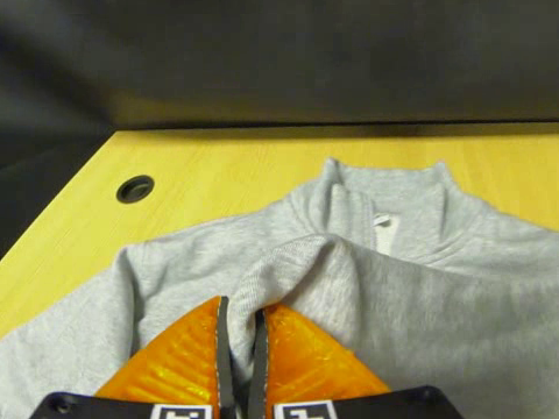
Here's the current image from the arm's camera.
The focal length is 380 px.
Let me know the depth of pixel (547, 182).
[A] 60cm
[B] 33cm
-> B
Say how much deeper pixel (389, 163) sits than pixel (124, 272).
[A] 8cm
[B] 15cm
[C] 28cm
-> A
Is pixel (153, 220) nearer to the point the photo was taken from than pixel (292, 231)?
[A] No
[B] Yes
-> A
Along the viewing direction, how far away is pixel (219, 221)?
[A] 38cm
[B] 18cm
[C] 82cm
-> A
What depth would a depth sensor at the camera report for pixel (6, 154)?
[A] 50cm
[B] 108cm
[C] 23cm
[D] 234cm
-> A
Estimate, in the real 3D scene, the distance from pixel (292, 231) to pixel (124, 272).
[A] 5cm
[B] 10cm
[C] 30cm
[D] 17cm
-> D
Determine the distance from pixel (6, 154) to pixel (219, 221).
[A] 42cm
[B] 28cm
[C] 12cm
[D] 18cm
-> A
